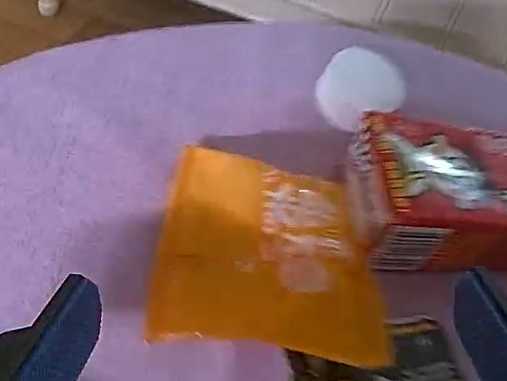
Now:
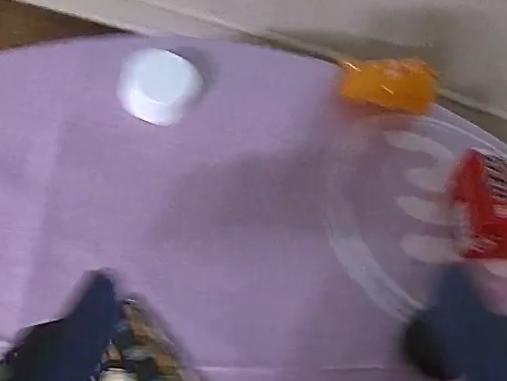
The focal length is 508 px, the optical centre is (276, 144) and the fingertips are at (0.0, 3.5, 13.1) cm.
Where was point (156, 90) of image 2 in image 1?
[356, 91]
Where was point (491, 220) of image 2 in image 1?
out of view
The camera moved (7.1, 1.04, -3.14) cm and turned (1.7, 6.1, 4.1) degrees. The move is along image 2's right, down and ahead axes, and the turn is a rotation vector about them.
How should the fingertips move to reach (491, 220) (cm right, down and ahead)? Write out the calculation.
In image 1: out of view, so can't triangulate
Depth by eye ≈ 22.6 cm
Right of the camera ≈ 10.3 cm
Down from the camera ≈ 3.7 cm
Offset = (right, down, depth) − fingertips = (10.3, 3.7, 22.6) − (0.0, 3.5, 13.1) = (10.3, 0.2, 9.5) cm
Between the fingers? no
